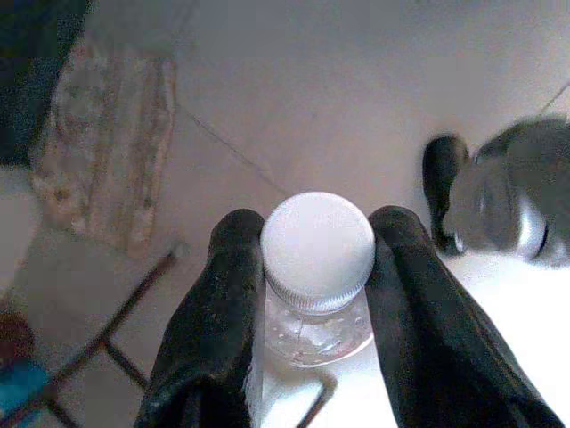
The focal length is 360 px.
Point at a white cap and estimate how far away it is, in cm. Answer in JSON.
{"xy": [317, 238], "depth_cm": 8.6}
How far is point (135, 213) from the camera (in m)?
0.77
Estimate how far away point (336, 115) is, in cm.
61.9
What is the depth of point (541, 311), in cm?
58.1
